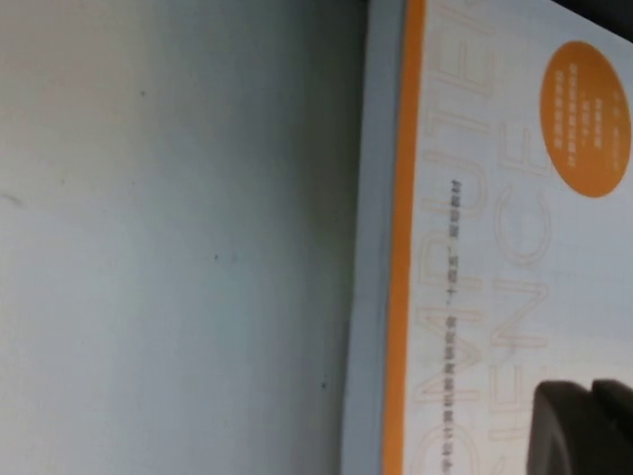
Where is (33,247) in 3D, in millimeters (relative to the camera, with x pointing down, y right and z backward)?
(2, -68, -163)

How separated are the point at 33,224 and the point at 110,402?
48 mm

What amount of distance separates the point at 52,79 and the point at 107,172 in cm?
2.6

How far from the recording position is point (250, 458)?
0.19m

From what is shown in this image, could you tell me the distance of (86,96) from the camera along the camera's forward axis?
0.574 ft

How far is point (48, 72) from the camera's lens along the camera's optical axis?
0.17m

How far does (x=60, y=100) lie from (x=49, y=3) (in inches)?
0.96

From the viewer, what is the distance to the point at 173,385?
0.18m

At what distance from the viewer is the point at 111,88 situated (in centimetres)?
17.9

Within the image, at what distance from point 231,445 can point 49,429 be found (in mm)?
49

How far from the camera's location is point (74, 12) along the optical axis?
17.5 centimetres

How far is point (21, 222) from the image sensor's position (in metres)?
0.16

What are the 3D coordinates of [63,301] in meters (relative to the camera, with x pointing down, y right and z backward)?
(0.016, -0.062, -0.166)

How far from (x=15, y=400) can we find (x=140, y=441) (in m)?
0.03

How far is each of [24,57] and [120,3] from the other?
0.03 metres

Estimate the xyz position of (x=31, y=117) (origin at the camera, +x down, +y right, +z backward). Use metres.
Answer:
(-0.029, -0.069, -0.166)

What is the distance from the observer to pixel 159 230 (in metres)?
0.18

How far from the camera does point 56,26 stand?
0.17 metres
